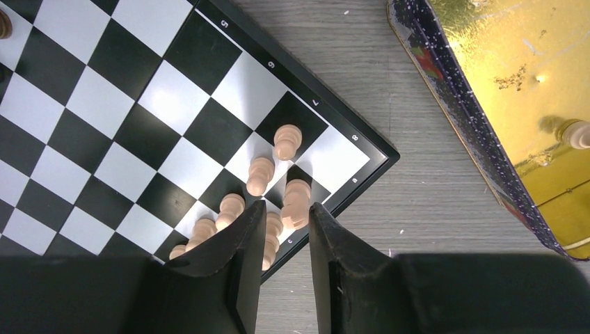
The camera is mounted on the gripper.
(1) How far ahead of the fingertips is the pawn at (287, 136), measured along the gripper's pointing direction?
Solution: Still 1.6 in.
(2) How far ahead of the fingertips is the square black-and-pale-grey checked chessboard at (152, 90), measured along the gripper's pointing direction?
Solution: Still 2.5 in.
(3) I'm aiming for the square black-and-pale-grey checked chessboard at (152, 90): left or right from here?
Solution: For the square black-and-pale-grey checked chessboard at (152, 90), it's left.
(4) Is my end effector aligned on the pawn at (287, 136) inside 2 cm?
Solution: Yep.
